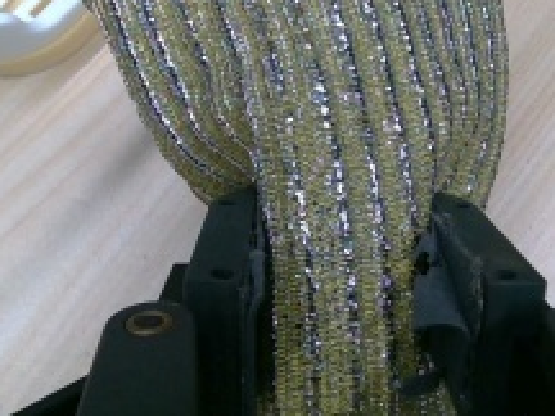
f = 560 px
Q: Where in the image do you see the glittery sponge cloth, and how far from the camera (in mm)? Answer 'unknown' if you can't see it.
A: (x=327, y=93), 92 millimeters
